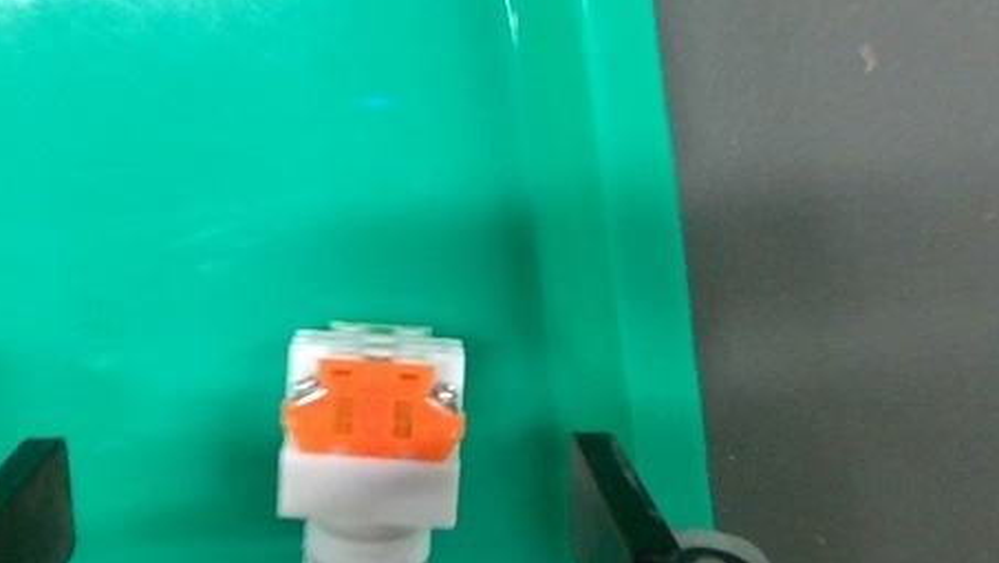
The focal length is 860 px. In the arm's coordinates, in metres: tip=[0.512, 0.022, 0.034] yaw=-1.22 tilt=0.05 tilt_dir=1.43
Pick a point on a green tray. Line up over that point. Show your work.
Green tray: at (274, 43)
Where the gripper would land: (328, 471)
Gap right in the picture ~ -0.013 m
Gap up in the picture ~ 0.089 m
Picture right, in the arm's axes = (cos(yaw), sin(yaw)) = (cos(-1.22), sin(-1.22)) = (0.344, -0.939)
Picture up, in the arm's axes = (-sin(yaw), cos(yaw)) = (0.939, 0.344)
Move = gap right * picture right + gap up * picture up = -0.013 * (0.344, -0.939) + 0.089 * (0.939, 0.344) = (0.079, 0.043) m
Goal = tip + move = (0.512, 0.022) + (0.079, 0.043) = (0.591, 0.065) m
Distance to move = sqrt(0.079**2 + 0.043**2) = 0.090 m
Lined up to begin with (within 0.02 m)? 0.090 >= 0.02, so no
